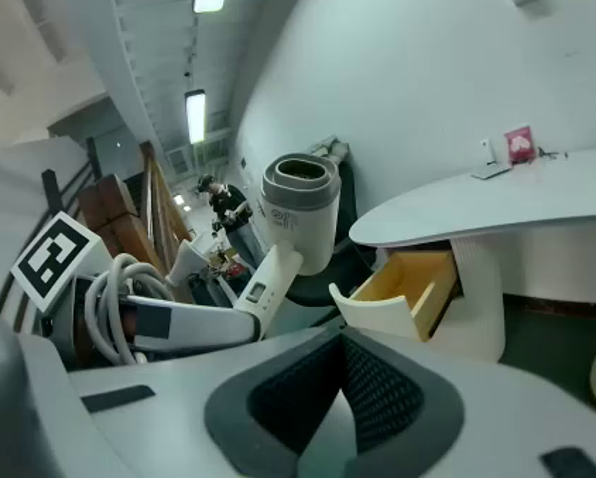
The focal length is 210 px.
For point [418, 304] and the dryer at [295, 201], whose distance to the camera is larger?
point [418, 304]

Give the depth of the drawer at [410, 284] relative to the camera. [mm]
roughly 630 millimeters

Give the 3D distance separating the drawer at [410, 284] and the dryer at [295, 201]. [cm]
roughly 62.4 centimeters

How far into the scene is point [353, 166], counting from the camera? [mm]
roughly 1291 millimeters

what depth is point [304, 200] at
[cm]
roughly 15.7 centimeters

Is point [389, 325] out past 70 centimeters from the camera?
no

